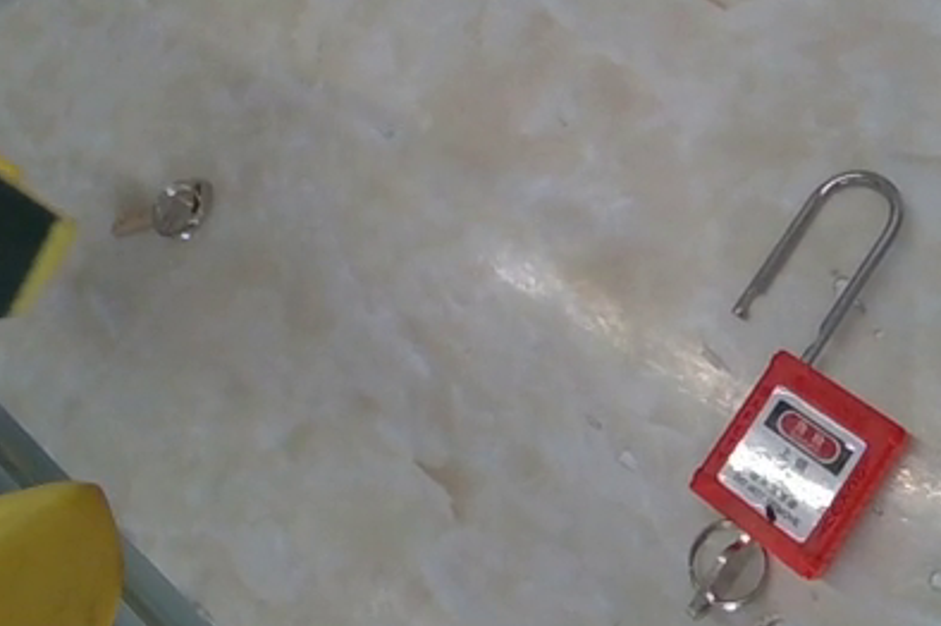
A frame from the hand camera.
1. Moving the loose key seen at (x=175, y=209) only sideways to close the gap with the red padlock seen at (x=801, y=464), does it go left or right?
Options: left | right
right
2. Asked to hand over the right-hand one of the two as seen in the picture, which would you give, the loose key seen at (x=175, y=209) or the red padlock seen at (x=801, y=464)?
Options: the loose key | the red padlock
the red padlock
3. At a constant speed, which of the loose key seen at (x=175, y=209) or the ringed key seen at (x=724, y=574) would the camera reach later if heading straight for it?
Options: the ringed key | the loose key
the loose key
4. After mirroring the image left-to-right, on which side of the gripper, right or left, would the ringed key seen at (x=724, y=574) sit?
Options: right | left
left
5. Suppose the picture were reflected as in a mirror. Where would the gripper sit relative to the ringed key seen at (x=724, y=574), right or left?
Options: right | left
right
